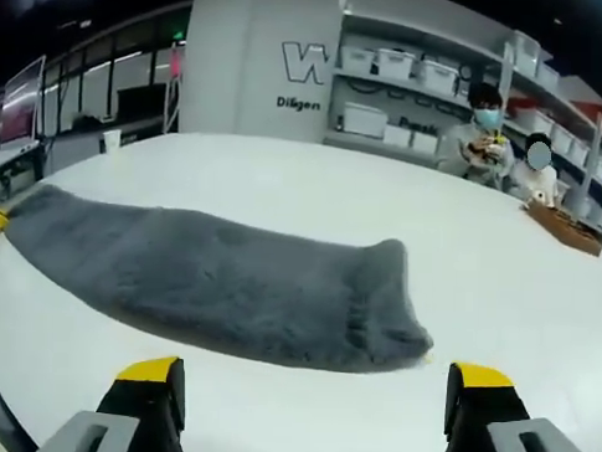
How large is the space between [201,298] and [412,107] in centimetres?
279.3

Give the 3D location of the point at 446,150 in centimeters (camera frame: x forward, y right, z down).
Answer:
(124.4, 79.0, -42.6)

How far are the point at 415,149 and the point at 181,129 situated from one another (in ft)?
8.02

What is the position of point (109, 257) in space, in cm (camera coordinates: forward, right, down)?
(24.3, -22.1, 3.2)

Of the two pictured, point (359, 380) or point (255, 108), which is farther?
point (255, 108)

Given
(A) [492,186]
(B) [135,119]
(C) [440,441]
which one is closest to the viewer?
(C) [440,441]

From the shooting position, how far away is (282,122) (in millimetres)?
2656

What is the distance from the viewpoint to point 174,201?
0.42 m

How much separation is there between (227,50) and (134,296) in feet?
9.46

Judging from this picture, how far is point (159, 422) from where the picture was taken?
5.8 cm

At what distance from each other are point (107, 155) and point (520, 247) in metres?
1.27

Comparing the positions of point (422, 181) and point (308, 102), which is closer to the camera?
point (422, 181)

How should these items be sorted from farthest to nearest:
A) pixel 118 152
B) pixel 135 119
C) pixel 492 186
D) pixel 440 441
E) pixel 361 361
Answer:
pixel 135 119 → pixel 492 186 → pixel 118 152 → pixel 361 361 → pixel 440 441

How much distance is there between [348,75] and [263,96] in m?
1.03

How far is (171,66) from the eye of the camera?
2.16 meters

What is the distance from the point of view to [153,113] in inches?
99.00

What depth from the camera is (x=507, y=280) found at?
0.32 metres

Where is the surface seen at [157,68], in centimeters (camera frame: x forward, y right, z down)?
(283.3, -204.0, -227.3)

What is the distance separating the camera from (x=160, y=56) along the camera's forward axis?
2.75 metres

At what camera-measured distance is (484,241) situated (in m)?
0.44

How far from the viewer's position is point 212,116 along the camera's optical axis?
8.464 feet

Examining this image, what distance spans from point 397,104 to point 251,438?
9.320ft
